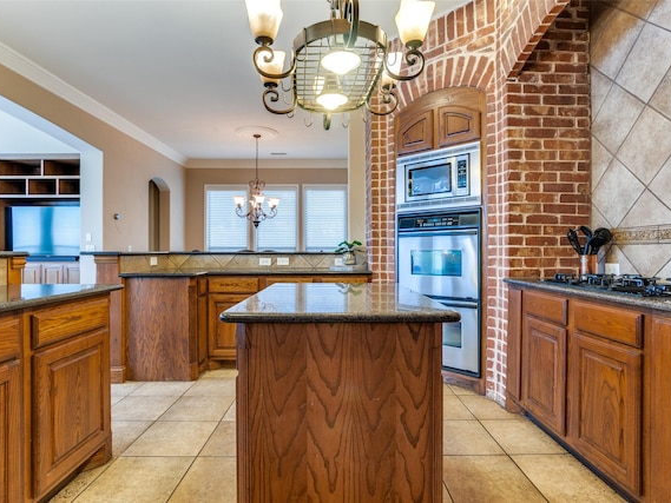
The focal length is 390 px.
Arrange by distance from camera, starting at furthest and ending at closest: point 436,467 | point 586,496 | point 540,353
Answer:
1. point 540,353
2. point 586,496
3. point 436,467

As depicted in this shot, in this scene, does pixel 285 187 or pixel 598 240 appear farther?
pixel 285 187

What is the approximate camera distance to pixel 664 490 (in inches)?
53.3

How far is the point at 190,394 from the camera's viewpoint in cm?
286

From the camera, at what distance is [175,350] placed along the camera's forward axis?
313cm

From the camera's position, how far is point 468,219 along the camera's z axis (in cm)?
278

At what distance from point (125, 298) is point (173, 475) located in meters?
1.70

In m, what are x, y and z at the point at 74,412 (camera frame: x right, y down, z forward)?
(-1.12, 0.69, 1.69)

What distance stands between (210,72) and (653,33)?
346 cm

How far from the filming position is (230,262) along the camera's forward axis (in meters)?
3.94

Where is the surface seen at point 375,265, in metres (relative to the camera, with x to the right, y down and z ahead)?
(0.35, 0.12, 3.34)

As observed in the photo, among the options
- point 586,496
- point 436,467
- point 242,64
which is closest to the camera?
point 436,467

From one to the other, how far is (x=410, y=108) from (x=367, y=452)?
2.60m

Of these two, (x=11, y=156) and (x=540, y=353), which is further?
(x=11, y=156)

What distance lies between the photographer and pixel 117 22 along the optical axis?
118 inches

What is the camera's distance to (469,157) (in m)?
2.75

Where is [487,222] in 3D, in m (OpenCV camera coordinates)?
(1.06, -0.21, 2.68)

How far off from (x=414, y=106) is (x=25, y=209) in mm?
5512

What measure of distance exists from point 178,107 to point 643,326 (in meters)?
4.97

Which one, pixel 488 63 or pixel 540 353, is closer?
pixel 540 353

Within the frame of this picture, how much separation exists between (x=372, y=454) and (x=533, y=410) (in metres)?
1.43

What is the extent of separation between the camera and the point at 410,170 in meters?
3.06

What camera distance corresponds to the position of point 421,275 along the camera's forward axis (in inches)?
119
